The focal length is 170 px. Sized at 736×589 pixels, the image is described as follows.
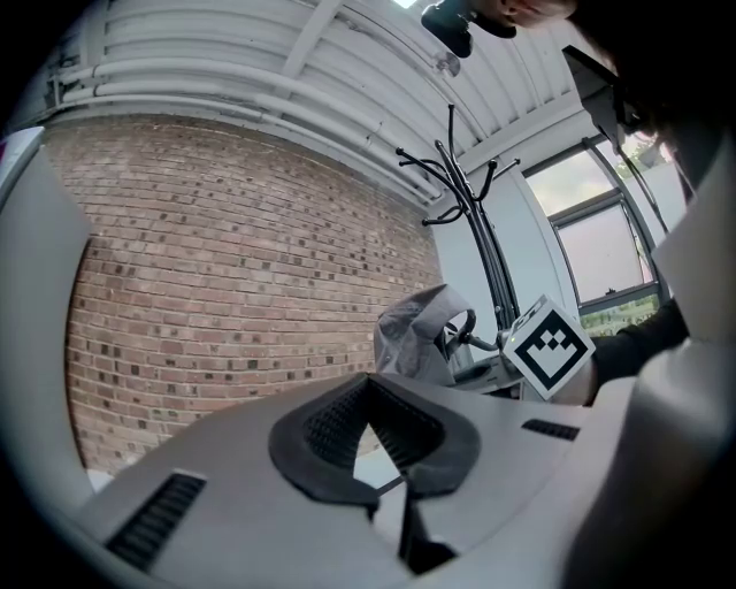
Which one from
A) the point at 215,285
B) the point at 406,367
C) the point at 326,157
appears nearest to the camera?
the point at 406,367

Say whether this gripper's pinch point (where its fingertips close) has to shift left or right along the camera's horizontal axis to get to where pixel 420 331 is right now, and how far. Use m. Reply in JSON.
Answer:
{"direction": "right", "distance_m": 0.060}

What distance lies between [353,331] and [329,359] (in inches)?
8.52

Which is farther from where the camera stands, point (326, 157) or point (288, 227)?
point (326, 157)

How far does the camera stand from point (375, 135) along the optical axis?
1.108 m

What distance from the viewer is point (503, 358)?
170 millimetres

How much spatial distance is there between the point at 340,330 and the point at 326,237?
22.86 inches

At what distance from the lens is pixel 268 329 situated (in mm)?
731

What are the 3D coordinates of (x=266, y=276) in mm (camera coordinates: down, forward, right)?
(-75, 779, -493)

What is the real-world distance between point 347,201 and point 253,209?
697mm

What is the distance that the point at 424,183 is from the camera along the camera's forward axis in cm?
154.2

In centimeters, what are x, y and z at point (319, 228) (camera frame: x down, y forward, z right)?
(-40.0, 103.0, -29.9)

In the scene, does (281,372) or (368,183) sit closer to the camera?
(281,372)

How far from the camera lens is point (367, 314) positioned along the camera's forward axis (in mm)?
1097

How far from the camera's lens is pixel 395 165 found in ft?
4.409

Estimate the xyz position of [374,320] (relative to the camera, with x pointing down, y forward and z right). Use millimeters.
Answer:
(187, 1121, 50)

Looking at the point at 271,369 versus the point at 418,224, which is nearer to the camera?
the point at 271,369

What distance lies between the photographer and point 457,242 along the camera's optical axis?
1734 mm

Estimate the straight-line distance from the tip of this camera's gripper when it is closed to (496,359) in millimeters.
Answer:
184

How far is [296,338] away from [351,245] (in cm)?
69.8

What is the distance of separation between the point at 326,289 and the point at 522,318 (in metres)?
0.904

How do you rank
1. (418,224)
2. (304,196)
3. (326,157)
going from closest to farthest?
(304,196) → (326,157) → (418,224)

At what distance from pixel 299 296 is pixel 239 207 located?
589 mm

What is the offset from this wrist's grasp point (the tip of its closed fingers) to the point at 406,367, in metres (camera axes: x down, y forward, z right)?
(0.047, 0.106, 0.045)

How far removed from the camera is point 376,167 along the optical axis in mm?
1372

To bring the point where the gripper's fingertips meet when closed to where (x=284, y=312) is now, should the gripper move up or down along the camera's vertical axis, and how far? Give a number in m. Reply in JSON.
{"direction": "down", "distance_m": 0.047}

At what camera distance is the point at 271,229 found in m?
0.843
